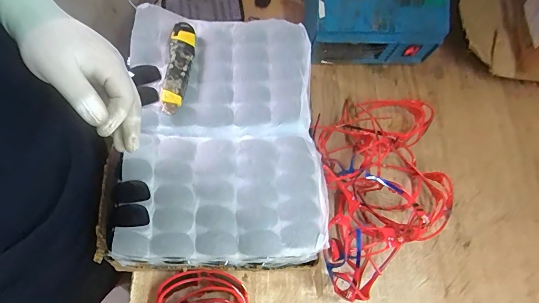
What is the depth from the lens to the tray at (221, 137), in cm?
48.7
